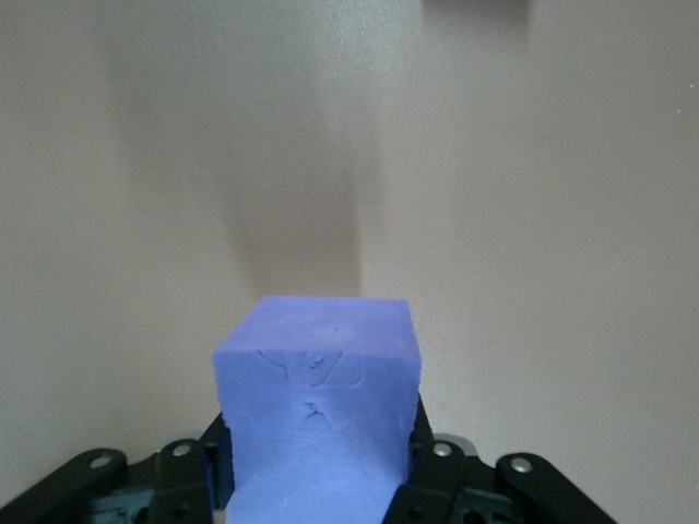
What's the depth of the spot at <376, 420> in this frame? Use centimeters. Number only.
12.2
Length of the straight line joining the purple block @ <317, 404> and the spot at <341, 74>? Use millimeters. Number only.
190
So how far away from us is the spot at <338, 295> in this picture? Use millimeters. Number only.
260
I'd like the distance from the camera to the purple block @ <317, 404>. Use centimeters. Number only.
12.1
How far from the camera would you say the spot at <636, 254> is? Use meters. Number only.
0.262
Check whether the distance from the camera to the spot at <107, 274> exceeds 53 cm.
nope
